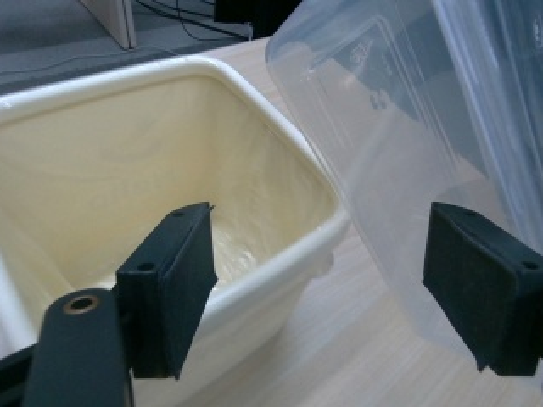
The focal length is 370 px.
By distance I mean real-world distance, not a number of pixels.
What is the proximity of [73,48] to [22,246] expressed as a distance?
1666 millimetres

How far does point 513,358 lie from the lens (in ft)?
0.23

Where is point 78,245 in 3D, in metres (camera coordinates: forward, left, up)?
(0.277, 0.140, -0.030)

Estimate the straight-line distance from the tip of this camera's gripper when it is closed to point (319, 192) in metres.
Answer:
0.09

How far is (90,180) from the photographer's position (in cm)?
25.0

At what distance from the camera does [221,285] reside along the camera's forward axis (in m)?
0.30

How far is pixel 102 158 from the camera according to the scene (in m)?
0.25

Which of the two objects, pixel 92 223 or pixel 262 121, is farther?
pixel 92 223

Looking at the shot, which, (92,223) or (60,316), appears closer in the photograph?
(60,316)

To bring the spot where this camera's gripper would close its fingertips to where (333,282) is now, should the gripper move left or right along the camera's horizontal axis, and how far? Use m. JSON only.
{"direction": "right", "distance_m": 0.039}

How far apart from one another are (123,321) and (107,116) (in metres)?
0.19

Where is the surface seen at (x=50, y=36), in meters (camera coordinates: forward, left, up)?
(1.624, 0.943, 0.715)

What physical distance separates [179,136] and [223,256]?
0.355 ft

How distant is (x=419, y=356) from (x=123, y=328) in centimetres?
28.7

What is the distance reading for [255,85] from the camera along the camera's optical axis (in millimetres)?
499

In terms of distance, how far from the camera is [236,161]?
272mm

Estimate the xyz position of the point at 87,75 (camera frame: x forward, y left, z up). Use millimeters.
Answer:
(1497, 725, 507)

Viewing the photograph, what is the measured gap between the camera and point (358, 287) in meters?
0.33

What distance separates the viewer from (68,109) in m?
0.22

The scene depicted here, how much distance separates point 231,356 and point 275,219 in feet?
0.34

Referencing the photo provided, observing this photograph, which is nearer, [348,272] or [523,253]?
[523,253]

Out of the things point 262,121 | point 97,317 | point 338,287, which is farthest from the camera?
point 338,287

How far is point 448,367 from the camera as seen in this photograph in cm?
28.9

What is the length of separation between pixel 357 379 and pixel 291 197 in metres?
0.15

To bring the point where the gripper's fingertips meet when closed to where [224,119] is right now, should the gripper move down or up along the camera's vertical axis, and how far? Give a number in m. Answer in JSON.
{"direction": "up", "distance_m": 0.066}

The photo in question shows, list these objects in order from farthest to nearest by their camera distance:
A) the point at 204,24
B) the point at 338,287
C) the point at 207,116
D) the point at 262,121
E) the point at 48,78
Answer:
1. the point at 204,24
2. the point at 48,78
3. the point at 338,287
4. the point at 207,116
5. the point at 262,121

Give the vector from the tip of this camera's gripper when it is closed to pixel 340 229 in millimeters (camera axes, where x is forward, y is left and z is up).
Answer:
(59, -16, -5)
